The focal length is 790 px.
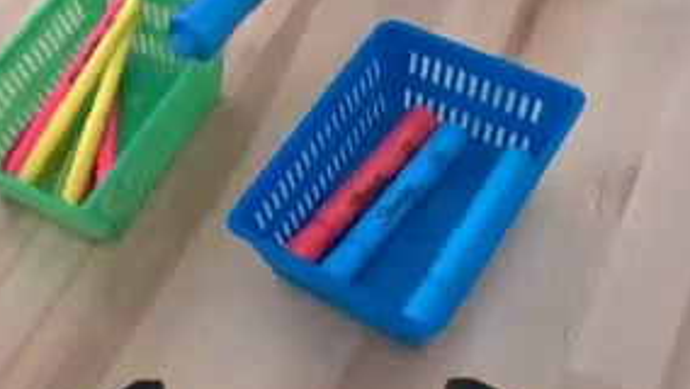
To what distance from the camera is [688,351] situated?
393mm

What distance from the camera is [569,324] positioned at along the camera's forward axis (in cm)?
40.2

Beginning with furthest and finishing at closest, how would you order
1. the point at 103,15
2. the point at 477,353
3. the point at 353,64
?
the point at 103,15 → the point at 353,64 → the point at 477,353

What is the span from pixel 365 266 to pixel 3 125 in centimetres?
23.0

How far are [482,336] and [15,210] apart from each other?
0.274 metres

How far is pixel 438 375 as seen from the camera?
387mm

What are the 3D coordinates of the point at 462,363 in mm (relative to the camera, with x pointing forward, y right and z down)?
(391, 57, 83)

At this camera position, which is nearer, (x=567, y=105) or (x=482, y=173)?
(x=567, y=105)

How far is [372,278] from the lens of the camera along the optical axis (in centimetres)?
41.3

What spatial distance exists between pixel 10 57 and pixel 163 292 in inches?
6.64

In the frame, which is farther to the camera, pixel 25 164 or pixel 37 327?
pixel 25 164

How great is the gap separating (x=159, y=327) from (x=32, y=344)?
2.74 inches

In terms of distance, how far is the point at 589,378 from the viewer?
0.386m

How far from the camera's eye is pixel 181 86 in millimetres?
428

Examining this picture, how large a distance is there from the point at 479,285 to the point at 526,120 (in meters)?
0.090

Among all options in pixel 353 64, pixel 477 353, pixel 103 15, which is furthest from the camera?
pixel 103 15

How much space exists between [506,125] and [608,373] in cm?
14.0

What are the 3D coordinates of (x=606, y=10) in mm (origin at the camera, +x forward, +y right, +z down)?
(523, 157, -111)

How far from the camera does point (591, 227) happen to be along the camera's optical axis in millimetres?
434

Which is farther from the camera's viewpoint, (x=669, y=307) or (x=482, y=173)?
(x=482, y=173)

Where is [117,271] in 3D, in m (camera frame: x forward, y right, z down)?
(0.424, -0.126, 0.042)

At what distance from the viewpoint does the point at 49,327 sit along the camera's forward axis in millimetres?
404

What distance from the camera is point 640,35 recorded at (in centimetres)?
51.2
